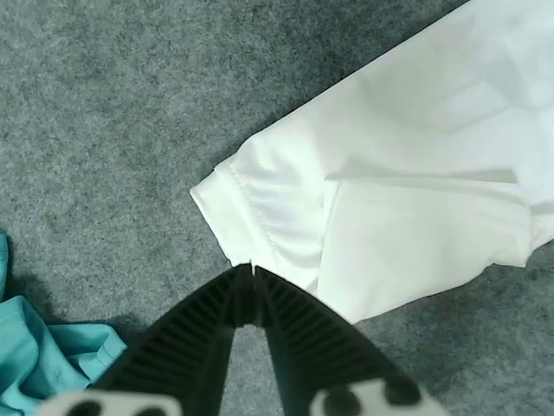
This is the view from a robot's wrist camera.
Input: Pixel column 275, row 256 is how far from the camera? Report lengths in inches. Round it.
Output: 9 in.
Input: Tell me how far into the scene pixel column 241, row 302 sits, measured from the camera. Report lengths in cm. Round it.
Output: 12 cm.
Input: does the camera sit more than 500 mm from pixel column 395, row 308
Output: No.
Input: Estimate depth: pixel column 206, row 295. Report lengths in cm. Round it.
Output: 11 cm.
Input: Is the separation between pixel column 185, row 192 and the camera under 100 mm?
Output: No.
